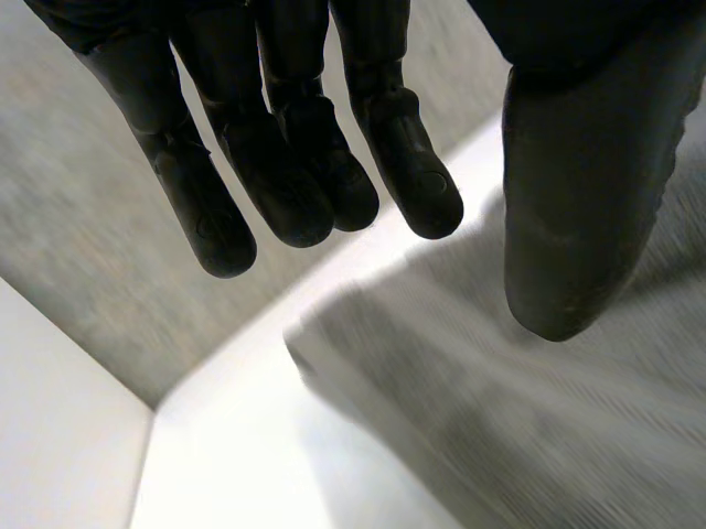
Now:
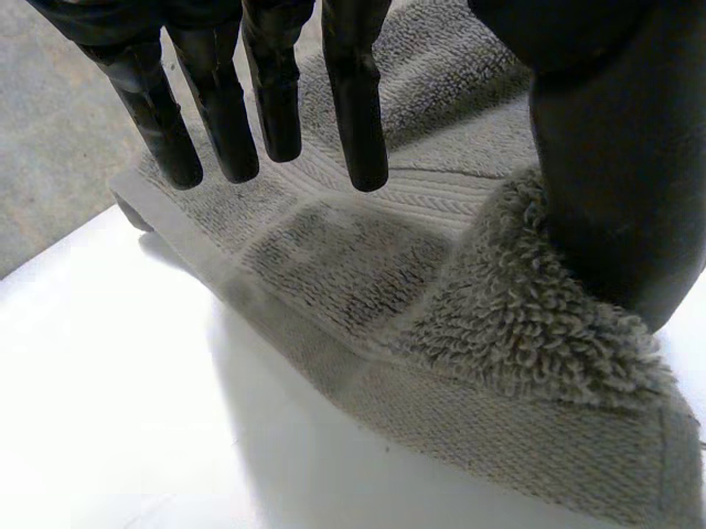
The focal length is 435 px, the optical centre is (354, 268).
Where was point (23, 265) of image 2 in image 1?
[182, 382]
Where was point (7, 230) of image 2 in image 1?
[170, 353]
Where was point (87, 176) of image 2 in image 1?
[232, 299]
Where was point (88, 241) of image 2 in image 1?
[244, 363]
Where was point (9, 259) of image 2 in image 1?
[171, 377]
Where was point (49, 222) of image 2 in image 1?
[201, 342]
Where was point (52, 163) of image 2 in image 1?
[205, 292]
